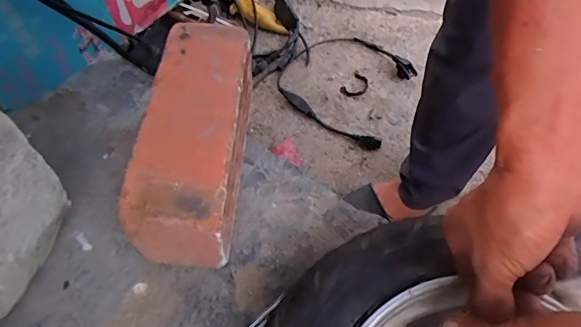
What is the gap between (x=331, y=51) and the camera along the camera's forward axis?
1.126 m

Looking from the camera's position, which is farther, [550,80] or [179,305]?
[179,305]

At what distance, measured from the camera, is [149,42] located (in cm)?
53.1

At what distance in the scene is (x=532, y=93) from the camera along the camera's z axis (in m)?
0.241

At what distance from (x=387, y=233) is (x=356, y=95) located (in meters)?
0.723

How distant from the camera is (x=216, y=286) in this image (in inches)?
16.64

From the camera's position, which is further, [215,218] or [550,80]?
[215,218]

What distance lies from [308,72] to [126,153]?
2.196 ft

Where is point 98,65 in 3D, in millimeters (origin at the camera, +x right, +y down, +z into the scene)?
(-249, -127, 552)

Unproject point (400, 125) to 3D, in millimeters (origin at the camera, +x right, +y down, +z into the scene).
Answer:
(260, -89, 1000)

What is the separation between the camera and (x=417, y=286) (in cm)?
34.7

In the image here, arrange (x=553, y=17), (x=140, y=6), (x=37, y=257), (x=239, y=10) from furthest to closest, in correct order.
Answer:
(x=239, y=10)
(x=140, y=6)
(x=37, y=257)
(x=553, y=17)

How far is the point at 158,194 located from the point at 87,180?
0.169 meters

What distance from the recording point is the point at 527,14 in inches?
9.25

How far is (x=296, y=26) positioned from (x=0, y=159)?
0.898 metres

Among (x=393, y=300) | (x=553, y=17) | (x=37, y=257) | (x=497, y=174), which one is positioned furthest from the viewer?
(x=37, y=257)

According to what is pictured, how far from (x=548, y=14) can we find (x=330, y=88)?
0.840 metres

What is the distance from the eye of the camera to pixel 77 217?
0.447 m

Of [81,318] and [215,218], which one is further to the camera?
[81,318]

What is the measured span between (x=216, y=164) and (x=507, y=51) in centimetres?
23.3

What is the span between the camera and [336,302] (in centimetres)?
32.7

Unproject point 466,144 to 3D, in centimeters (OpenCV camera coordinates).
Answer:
(28.7, -3.1, 69.4)

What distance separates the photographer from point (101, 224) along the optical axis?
1.471 ft
